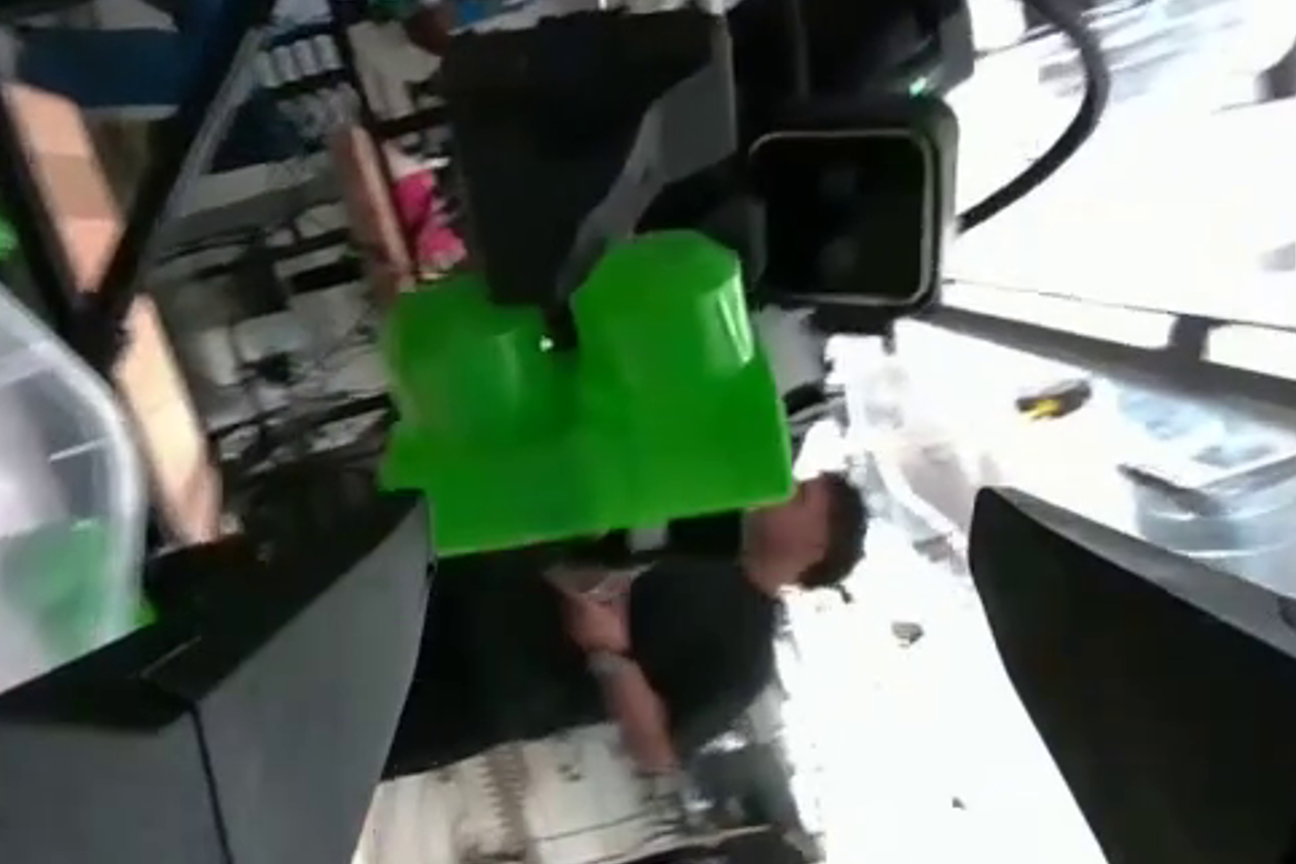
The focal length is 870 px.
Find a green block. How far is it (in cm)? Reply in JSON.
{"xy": [594, 441], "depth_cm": 13.3}
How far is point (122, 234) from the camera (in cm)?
51.8
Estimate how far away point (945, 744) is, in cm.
316.7
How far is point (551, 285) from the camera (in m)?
0.127
